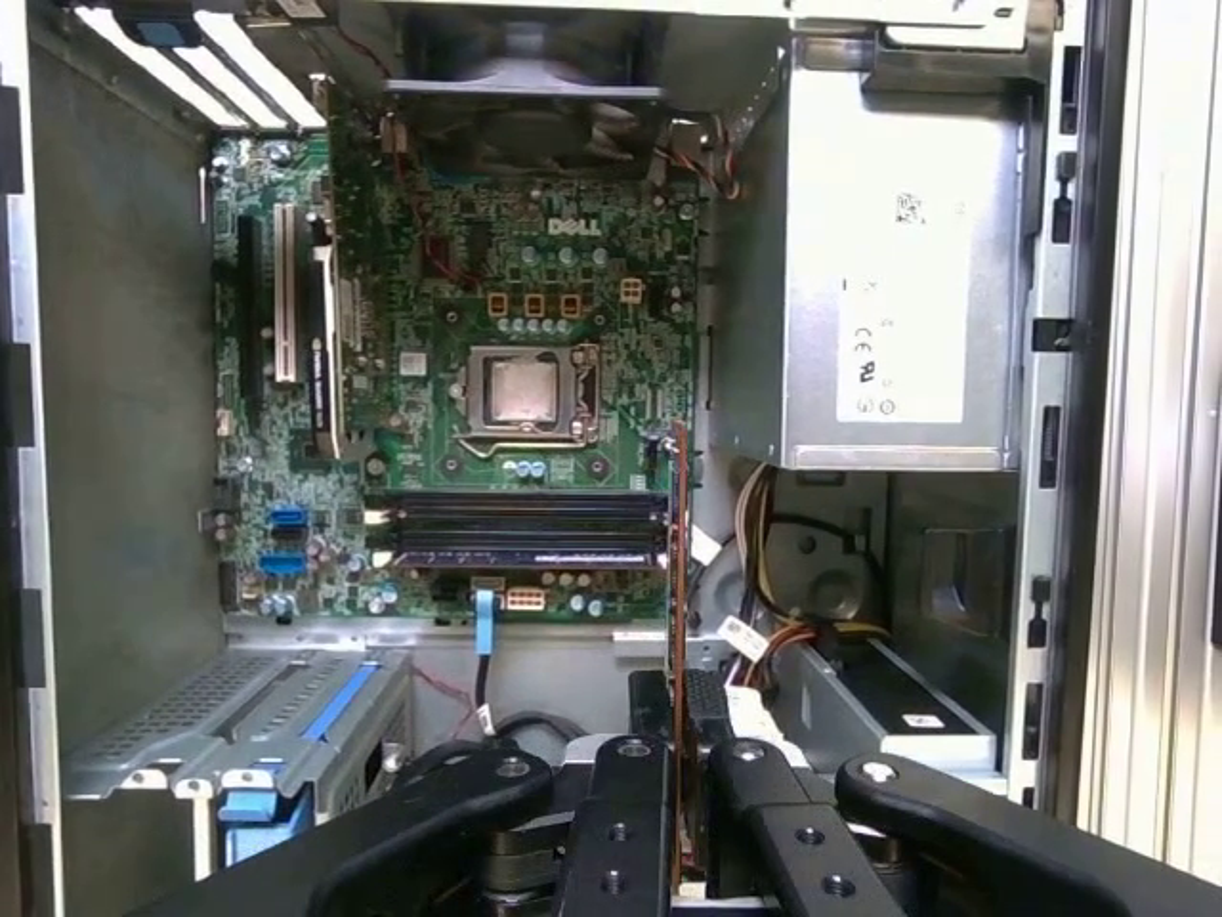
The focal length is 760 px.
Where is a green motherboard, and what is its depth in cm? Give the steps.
Location: (510, 329)
Endpoints: (219, 358), (694, 361)
Span in the image = sqrt((694 - 219)^2 + (361 - 358)^2) = 475 px
True span ≈ 24.2 cm
Depth = focal length * true span / span in the image = 760 * 24.2 / 475 = 38.7 cm
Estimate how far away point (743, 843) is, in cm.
9.7
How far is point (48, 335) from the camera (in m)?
0.268
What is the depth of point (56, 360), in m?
0.272
